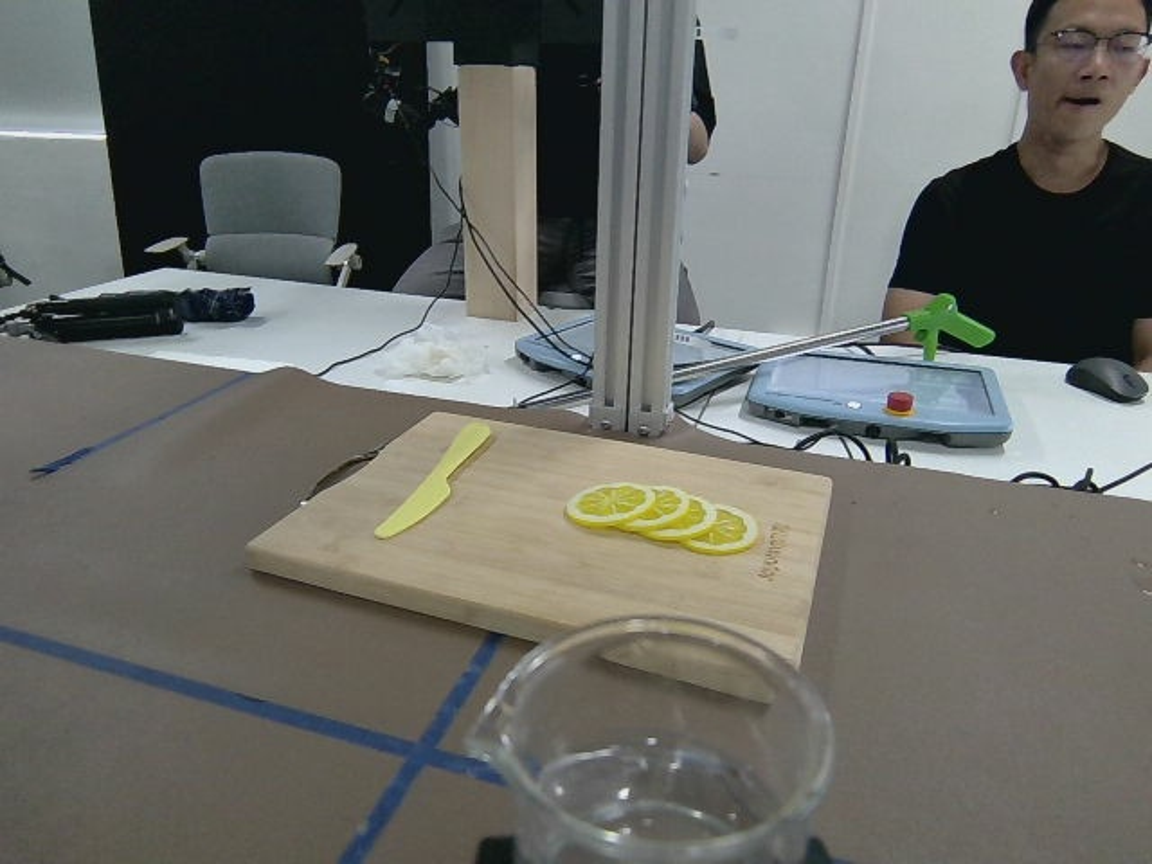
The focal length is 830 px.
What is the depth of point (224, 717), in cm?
40.0
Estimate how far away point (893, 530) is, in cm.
57.6
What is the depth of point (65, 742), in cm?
38.3
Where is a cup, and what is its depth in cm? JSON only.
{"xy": [652, 765], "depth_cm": 14.7}
